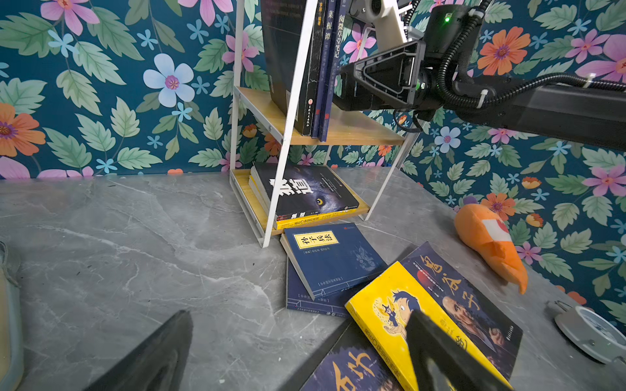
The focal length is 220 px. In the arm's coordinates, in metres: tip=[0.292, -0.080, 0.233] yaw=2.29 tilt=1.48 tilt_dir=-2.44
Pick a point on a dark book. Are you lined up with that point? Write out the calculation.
Dark book: at (335, 261)
Going straight down, the gripper lands: below the picture
Gap right in the picture ~ 0.113 m
Gap up in the picture ~ 0.224 m
Picture right, in the arm's axes = (cos(yaw), sin(yaw)) = (cos(2.29), sin(2.29)) = (-0.659, 0.752)
Picture up, in the arm's axes = (-sin(yaw), cos(yaw)) = (-0.752, -0.659)
Move = gap right * picture right + gap up * picture up = 0.113 * (-0.659, 0.752) + 0.224 * (-0.752, -0.659) = (-0.243, -0.063) m
Goal = tip + move = (0.292, -0.080) + (-0.243, -0.063) = (0.049, -0.143) m
Distance to move = sqrt((-0.243)**2 + (-0.063)**2) = 0.251 m
Lined up (within 0.02 m)? 0.251 >= 0.02, so no
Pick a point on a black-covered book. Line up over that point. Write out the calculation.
Black-covered book: at (314, 192)
Going straight down, the gripper lands: below the picture
Gap right in the picture ~ 0.068 m
Gap up in the picture ~ 0.360 m
Picture right, in the arm's axes = (cos(yaw), sin(yaw)) = (cos(2.29), sin(2.29)) = (-0.659, 0.752)
Picture up, in the arm's axes = (-sin(yaw), cos(yaw)) = (-0.752, -0.659)
Move = gap right * picture right + gap up * picture up = 0.068 * (-0.659, 0.752) + 0.360 * (-0.752, -0.659) = (-0.316, -0.186) m
Goal = tip + move = (0.292, -0.080) + (-0.316, -0.186) = (-0.024, -0.266) m
Distance to move = sqrt((-0.316)**2 + (-0.186)**2) = 0.367 m
Lined up before the move (within 0.02 m)? 0.367 >= 0.02, so no
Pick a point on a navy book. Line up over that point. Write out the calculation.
Navy book: at (337, 31)
Going straight down, the gripper lands: below the picture
Gap right in the picture ~ 0.016 m
Gap up in the picture ~ 0.238 m
Picture right, in the arm's axes = (cos(yaw), sin(yaw)) = (cos(2.29), sin(2.29)) = (-0.659, 0.752)
Picture up, in the arm's axes = (-sin(yaw), cos(yaw)) = (-0.752, -0.659)
Move = gap right * picture right + gap up * picture up = 0.016 * (-0.659, 0.752) + 0.238 * (-0.752, -0.659) = (-0.190, -0.145) m
Goal = tip + move = (0.292, -0.080) + (-0.190, -0.145) = (0.102, -0.225) m
Distance to move = sqrt((-0.190)**2 + (-0.145)**2) = 0.239 m
Lined up before the move (within 0.02 m)? 0.239 >= 0.02, so no
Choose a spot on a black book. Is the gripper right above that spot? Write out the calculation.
Black book: at (281, 12)
Going straight down, the gripper lands: below the picture
Gap right in the picture ~ -0.050 m
Gap up in the picture ~ 0.290 m
Picture right, in the arm's axes = (cos(yaw), sin(yaw)) = (cos(2.29), sin(2.29)) = (-0.659, 0.752)
Picture up, in the arm's axes = (-sin(yaw), cos(yaw)) = (-0.752, -0.659)
Move = gap right * picture right + gap up * picture up = -0.050 * (-0.659, 0.752) + 0.290 * (-0.752, -0.659) = (-0.185, -0.229) m
Goal = tip + move = (0.292, -0.080) + (-0.185, -0.229) = (0.107, -0.309) m
Distance to move = sqrt((-0.185)**2 + (-0.229)**2) = 0.294 m
Lined up (within 0.02 m)? 0.294 >= 0.02, so no
